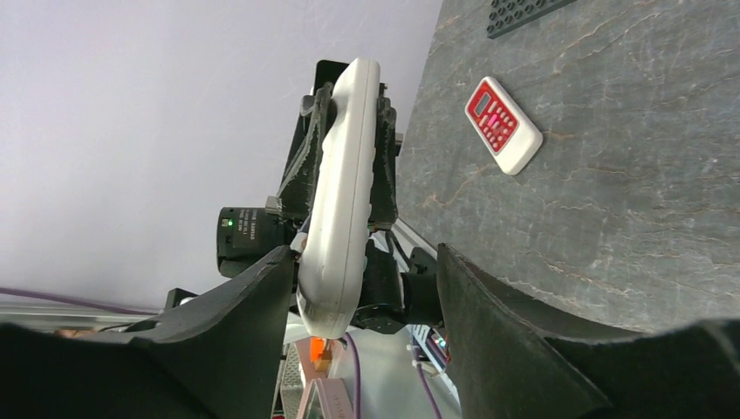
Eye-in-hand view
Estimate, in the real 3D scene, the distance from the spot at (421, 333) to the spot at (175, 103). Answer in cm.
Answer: 51.3 centimeters
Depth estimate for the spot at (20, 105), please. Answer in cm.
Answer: 53.2 centimeters
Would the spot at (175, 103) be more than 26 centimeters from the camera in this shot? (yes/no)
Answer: yes
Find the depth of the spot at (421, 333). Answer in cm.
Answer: 52.5 centimeters
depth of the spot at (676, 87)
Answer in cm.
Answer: 27.1 centimeters
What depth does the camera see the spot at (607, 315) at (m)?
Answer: 0.293 meters
